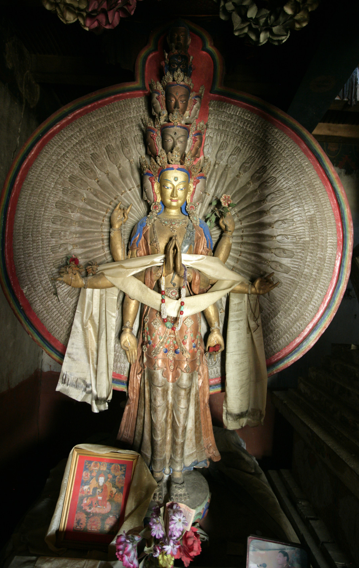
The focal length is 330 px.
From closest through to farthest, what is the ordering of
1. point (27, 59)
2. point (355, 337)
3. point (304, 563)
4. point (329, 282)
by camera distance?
point (304, 563) < point (329, 282) < point (27, 59) < point (355, 337)

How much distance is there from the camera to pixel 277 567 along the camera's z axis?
175 centimetres

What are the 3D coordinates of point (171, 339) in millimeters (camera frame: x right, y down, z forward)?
(-55, 381, 2236)

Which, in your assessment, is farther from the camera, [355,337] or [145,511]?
[355,337]

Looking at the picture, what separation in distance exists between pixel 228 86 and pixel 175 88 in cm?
96

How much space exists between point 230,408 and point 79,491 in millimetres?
1150

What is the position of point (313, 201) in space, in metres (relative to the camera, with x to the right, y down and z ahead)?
(0.95, -0.59, 2.32)

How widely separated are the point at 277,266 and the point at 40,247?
173cm

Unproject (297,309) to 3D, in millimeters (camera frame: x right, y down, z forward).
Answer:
(865, 190, 2393)

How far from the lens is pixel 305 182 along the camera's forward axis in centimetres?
232

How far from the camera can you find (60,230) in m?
2.39

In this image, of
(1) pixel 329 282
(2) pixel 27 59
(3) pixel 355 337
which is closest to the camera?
(1) pixel 329 282

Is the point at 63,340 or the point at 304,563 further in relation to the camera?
the point at 63,340

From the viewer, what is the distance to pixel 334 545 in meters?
2.29

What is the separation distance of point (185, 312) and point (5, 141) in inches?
91.1

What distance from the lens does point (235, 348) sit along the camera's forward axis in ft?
8.08

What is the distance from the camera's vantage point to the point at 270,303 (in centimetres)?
250

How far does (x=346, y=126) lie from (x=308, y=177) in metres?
2.18

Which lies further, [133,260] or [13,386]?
[13,386]

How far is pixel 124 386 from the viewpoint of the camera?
8.21ft

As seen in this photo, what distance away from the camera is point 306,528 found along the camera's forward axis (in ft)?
8.38

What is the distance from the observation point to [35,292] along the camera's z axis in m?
2.34

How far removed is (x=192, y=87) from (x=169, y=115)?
284 millimetres
